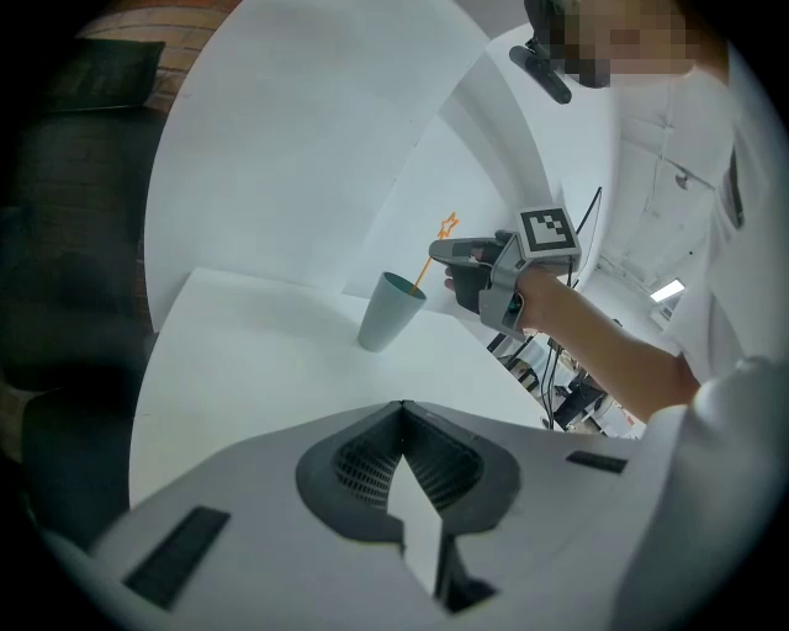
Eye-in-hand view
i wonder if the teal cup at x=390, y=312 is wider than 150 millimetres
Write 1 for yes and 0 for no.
0
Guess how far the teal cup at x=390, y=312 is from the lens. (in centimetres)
The camera is 27.2 centimetres from the teal cup at x=390, y=312.
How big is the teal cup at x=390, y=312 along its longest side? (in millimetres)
Approximately 136 millimetres.
